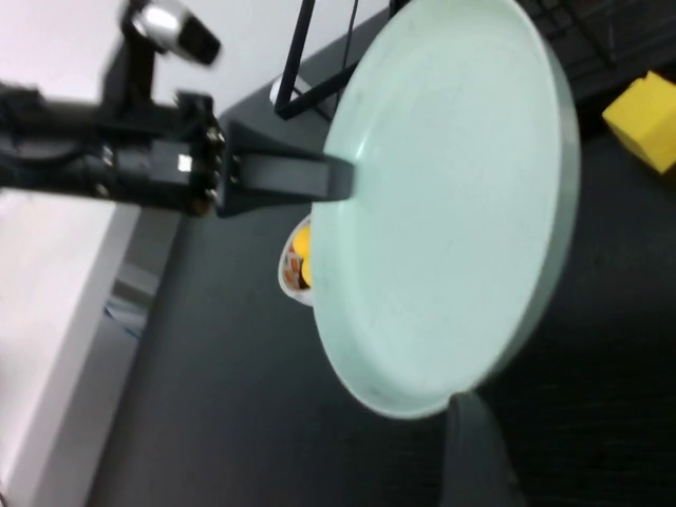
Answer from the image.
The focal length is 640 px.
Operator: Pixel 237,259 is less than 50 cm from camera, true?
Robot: no
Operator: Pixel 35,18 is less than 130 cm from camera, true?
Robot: yes
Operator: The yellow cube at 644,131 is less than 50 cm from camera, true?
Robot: yes
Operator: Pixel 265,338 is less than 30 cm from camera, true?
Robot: no
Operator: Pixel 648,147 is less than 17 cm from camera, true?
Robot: no
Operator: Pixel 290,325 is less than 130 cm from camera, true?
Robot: yes
